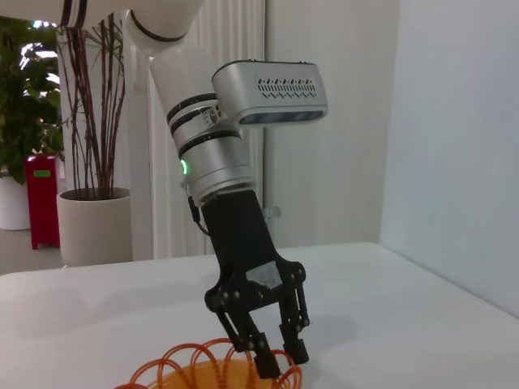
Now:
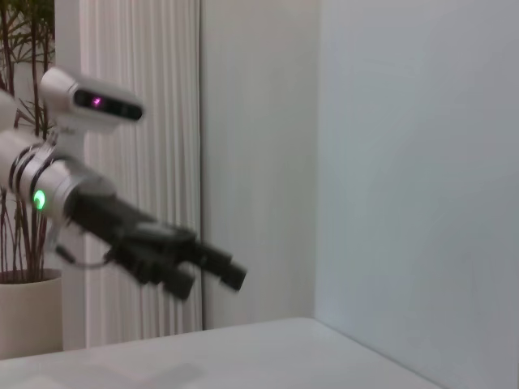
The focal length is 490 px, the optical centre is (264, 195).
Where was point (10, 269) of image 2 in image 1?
[82, 187]
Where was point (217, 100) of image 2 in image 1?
[283, 16]
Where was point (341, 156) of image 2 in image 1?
[421, 72]
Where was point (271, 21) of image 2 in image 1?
out of view
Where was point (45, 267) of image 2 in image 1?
[115, 186]
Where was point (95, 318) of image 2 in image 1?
[161, 234]
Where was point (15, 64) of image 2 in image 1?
out of view
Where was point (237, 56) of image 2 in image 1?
out of view
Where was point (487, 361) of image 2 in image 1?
out of view
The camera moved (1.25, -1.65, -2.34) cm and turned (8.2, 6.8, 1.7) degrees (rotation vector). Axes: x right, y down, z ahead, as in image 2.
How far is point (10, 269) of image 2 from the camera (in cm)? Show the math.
Same point in image 1: (82, 187)
Lens distortion: small
Corrected for the turn = (82, 187) rotated by (-8.2, -6.8, -1.7) degrees = (11, 266)
Shift in y = 266 − 269 = -3 px, too small to triangulate
Depth ≈ 226.2 cm
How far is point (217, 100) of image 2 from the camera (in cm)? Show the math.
Same point in image 1: (283, 16)
Lens distortion: small
Corrected for the turn = (283, 16) rotated by (-8.2, -6.8, -1.7) degrees = (221, 92)
Shift in y = 92 − 100 = -8 px, too small to triangulate
Depth ≈ 160.8 cm
